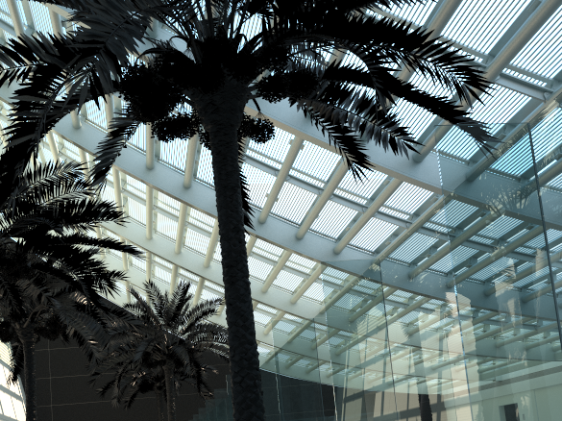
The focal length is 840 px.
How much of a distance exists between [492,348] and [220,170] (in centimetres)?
410

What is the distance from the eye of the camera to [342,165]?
15299 millimetres

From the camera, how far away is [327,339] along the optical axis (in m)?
9.09

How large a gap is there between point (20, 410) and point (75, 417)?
3580mm

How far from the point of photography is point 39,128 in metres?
6.54

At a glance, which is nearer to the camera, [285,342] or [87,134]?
[285,342]

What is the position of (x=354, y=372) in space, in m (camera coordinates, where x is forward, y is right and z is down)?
(6.73, 0.60, 1.32)

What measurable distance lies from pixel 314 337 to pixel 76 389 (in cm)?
2859

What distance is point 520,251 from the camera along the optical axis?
4.16 metres

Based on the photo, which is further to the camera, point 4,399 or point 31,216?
point 4,399

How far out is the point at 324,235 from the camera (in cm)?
2003

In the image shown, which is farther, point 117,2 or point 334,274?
point 334,274

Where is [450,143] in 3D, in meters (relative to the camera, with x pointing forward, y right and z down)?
(4.28, 0.85, -0.33)

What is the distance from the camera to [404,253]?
6.38 m

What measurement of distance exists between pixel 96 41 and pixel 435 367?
3.29 metres

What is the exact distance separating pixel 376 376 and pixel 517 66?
621cm

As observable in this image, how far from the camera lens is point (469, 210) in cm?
419

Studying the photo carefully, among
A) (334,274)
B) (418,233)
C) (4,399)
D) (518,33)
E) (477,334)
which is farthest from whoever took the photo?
(4,399)

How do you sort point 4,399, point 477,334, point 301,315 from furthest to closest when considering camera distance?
point 4,399 > point 301,315 > point 477,334

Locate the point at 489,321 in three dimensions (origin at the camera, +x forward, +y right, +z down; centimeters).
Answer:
(403, 101, 54)

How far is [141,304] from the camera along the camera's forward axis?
2598 cm

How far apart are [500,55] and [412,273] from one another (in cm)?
545

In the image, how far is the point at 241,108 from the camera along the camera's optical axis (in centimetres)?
784
